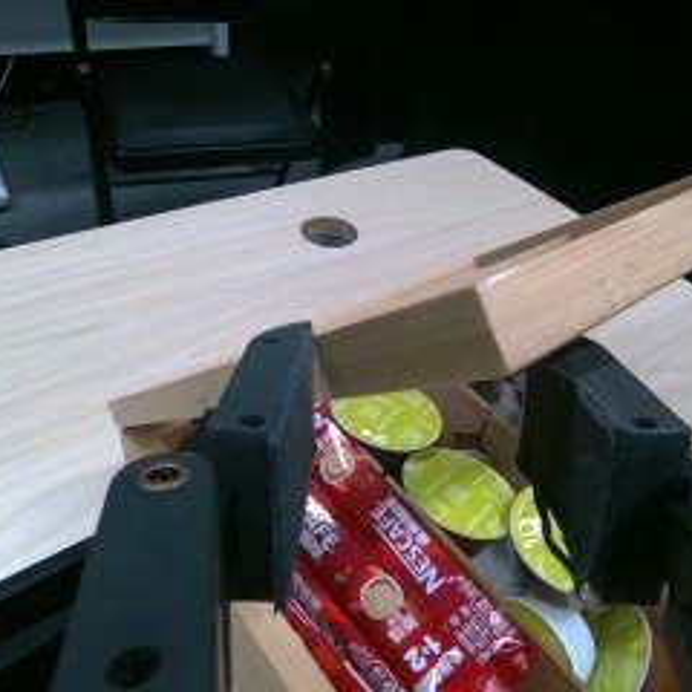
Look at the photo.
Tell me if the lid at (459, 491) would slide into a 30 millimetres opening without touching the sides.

nope

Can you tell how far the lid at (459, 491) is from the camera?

265 millimetres

